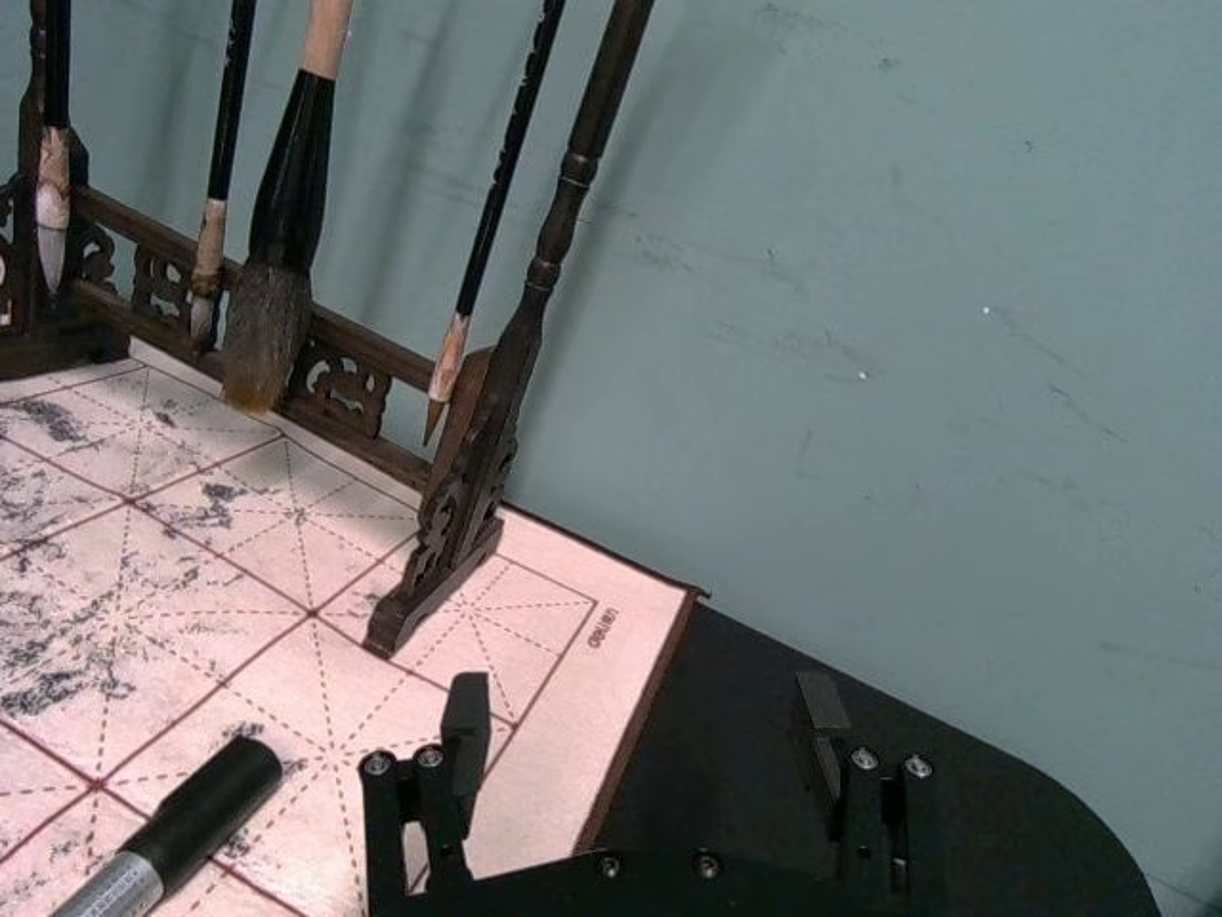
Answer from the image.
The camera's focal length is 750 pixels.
Hey, how wide's the marker cap, in metres? Number only.
=> 0.020
